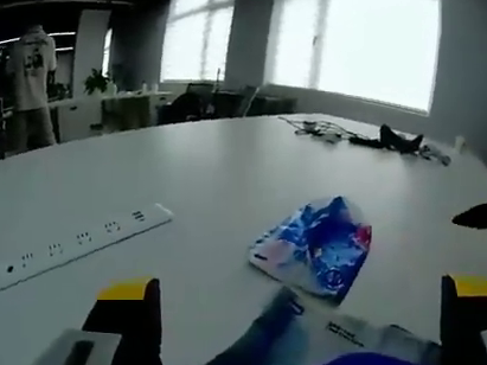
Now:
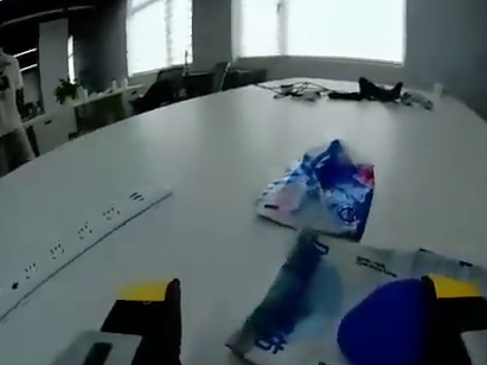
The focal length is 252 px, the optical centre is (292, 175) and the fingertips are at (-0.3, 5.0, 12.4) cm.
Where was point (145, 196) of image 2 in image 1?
[146, 217]
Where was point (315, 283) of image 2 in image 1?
[283, 341]
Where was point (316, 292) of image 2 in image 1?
[282, 349]
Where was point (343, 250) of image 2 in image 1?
[317, 314]
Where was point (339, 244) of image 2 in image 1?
[315, 307]
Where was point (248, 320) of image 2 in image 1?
[211, 361]
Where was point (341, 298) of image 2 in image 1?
[305, 358]
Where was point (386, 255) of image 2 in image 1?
[358, 325]
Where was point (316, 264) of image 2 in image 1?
[289, 323]
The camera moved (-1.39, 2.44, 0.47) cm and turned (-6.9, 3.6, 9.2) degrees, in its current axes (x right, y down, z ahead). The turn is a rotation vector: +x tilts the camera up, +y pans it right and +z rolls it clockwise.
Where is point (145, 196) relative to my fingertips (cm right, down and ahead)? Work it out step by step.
Same point in image 1: (146, 217)
Lens distortion: too large to triangulate
Depth ≈ 26.9 cm
Right of the camera ≈ -18.0 cm
Down from the camera ≈ 2.5 cm
Offset = (right, down, depth) − fingertips = (-18.0, 2.5, 26.9) − (-0.3, 5.0, 12.4) = (-17.7, -2.5, 14.5) cm
Would the fingertips close on that exact spot? no
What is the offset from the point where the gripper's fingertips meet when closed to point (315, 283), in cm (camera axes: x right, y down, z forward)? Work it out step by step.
Same point in image 1: (283, 341)
Lens distortion: large, but it has little effect on this depth
With the camera's turn undone = (283, 341) rotated by (6.9, -3.6, -9.2) degrees = (291, 301)
Shift in x = 291 − 315 = -24 px
Pixels from centre = 291 − 292 = -1 px
Depth = (focal length × move right − pixels from centre × move ahead) ÷ shift = (252 × (-1.39) − (-1) × 0.47) ÷ (-24) = (-350.28 − (-0.47)) ÷ (-24) = -349.81 ÷ (-24) = 14.6 cm
Right of the camera ≈ 1.5 cm
Down from the camera ≈ 6.7 cm
Offset = (right, down, depth) − fingertips = (1.5, 6.7, 14.6) − (-0.3, 5.0, 12.4) = (1.8, 1.7, 2.2) cm
Would the fingertips close on that exact spot? no
